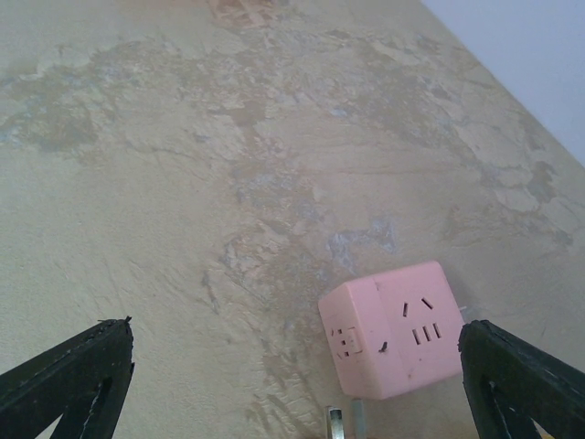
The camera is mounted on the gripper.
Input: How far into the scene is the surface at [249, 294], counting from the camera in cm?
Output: 23
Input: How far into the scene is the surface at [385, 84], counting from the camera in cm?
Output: 33
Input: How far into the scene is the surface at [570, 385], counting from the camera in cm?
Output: 6
